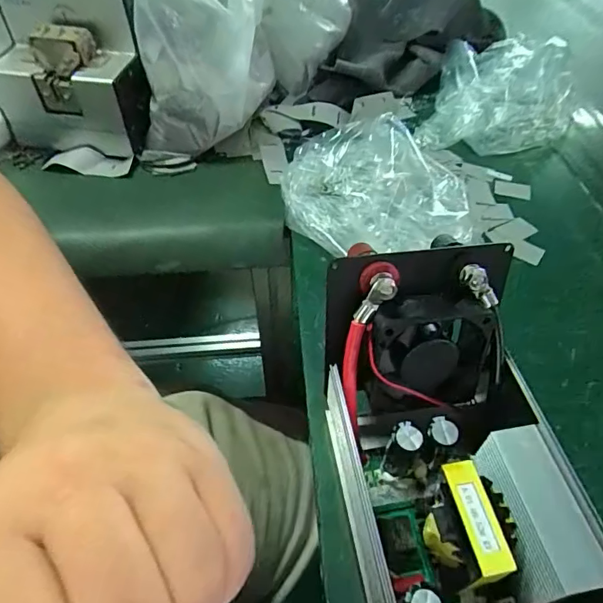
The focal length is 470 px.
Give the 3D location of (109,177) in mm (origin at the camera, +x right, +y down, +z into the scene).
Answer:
(-183, -118, 447)

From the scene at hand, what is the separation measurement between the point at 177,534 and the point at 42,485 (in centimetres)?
3.8

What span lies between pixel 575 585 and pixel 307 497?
0.34 m

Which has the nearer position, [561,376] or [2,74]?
[561,376]

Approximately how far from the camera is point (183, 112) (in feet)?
1.41

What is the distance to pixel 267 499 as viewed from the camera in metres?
0.46

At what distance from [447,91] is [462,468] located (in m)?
0.45

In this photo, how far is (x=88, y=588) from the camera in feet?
0.36

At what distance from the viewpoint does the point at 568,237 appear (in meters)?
0.41

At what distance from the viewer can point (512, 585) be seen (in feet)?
0.71

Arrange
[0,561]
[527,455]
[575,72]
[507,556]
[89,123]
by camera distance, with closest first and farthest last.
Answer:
[0,561]
[507,556]
[527,455]
[89,123]
[575,72]

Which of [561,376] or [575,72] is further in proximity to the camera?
[575,72]

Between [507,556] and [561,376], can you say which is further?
[561,376]

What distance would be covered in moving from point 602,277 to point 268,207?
0.924ft

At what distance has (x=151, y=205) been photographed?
42.8 centimetres

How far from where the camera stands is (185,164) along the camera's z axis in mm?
445

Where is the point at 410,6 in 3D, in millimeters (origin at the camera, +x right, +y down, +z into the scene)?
(134, -362, 577)

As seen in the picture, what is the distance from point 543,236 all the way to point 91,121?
16.52 inches

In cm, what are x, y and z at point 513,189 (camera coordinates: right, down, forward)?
(20.0, -10.6, 44.3)

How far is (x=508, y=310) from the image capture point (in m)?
0.35

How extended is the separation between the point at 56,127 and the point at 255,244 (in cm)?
23.4

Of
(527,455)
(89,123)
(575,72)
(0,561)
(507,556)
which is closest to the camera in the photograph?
(0,561)

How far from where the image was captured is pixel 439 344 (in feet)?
0.77
